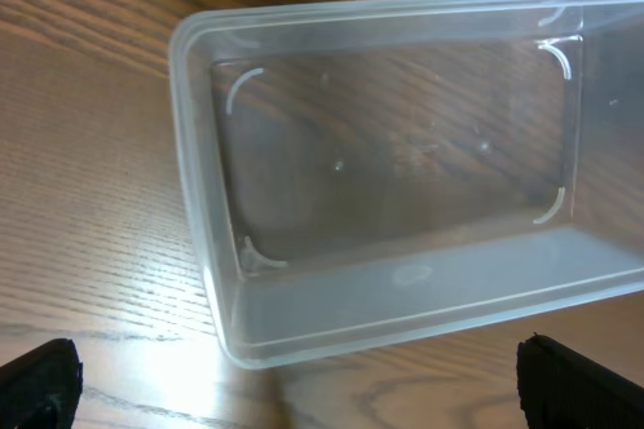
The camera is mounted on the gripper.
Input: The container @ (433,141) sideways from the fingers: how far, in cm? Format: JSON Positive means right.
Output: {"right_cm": 9.5}
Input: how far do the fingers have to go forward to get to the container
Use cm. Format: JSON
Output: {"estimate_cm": 26.2}
